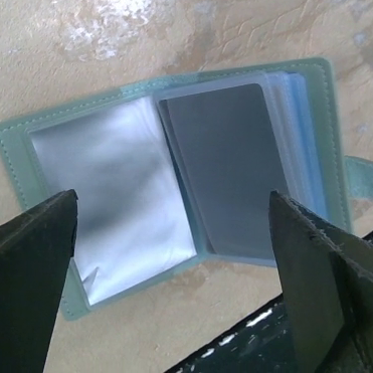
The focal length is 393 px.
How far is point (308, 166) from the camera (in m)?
0.158
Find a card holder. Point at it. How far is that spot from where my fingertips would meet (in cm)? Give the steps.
Where the fingertips would meet: pixel (171, 199), depth: about 14.8 cm
Card holder: pixel (21, 154), depth: about 17.5 cm
Ahead = object depth - fingertip depth = 17.5 - 14.8 = 2.7 cm
Right of the fingertips: about -6.9 cm
Down from the fingertips: about -1.6 cm
Straight-line distance = sqrt(ahead^2 + right^2 + down^2) = sqrt(2.7^2 + (-6.9)^2 + (-1.6)^2) = 7.6 cm
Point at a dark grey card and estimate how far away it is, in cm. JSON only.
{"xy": [227, 172], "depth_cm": 17.2}
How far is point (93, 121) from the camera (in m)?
0.183
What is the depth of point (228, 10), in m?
0.196
